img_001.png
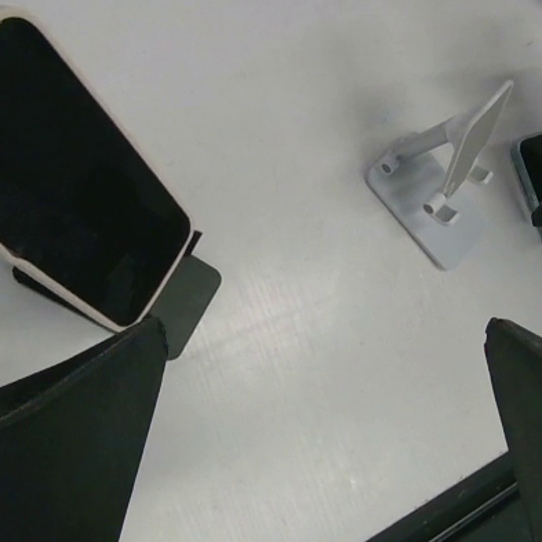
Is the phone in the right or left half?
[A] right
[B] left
B
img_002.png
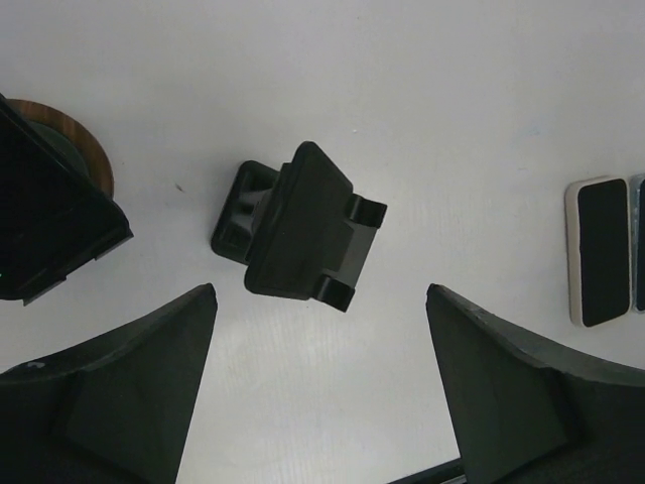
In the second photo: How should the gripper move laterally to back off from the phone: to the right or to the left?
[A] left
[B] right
A
